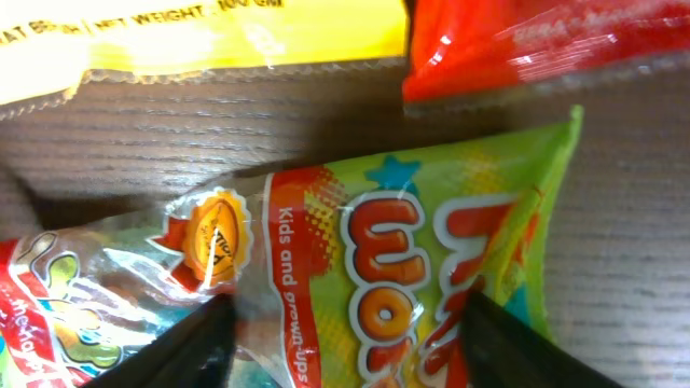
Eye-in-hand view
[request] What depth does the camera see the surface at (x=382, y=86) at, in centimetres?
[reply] Roughly 8.5 centimetres from the viewpoint.
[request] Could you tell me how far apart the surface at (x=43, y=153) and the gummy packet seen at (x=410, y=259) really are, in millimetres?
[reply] approx 100 millimetres
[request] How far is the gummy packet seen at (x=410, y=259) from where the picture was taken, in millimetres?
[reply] Approximately 74 millimetres.
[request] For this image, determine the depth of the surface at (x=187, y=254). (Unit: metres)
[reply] 0.085 metres.
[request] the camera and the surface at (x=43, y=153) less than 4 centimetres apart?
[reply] no
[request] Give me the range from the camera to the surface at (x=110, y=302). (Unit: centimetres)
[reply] Roughly 8.8 centimetres from the viewpoint.
